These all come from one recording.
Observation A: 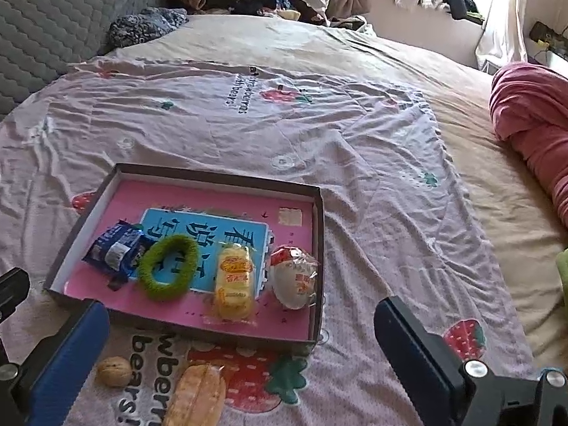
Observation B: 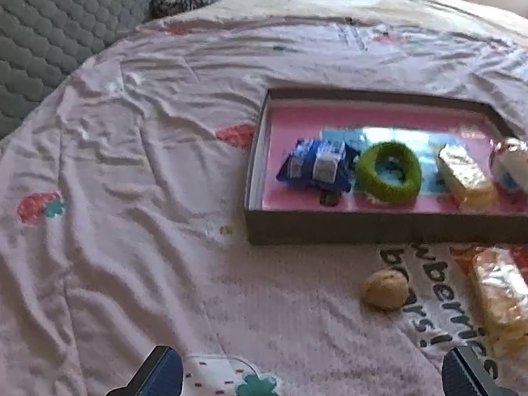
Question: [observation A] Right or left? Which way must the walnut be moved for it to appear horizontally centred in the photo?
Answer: right

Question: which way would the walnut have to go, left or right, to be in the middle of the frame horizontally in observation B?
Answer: left

